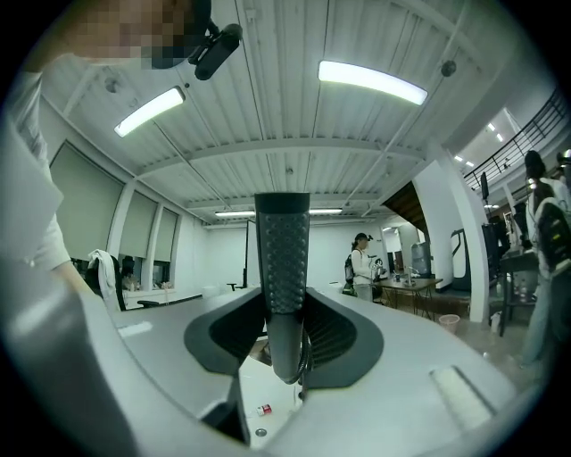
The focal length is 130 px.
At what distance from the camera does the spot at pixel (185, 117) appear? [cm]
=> Around 126.3 cm.
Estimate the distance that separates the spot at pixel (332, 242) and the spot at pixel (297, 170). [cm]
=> About 290.3 cm.
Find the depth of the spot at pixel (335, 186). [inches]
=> I'd estimate 122.0 in.
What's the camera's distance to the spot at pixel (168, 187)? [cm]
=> The depth is 266.7 cm.
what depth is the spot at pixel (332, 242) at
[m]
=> Roughly 4.504 m from the viewpoint.
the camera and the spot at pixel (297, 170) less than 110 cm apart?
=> no
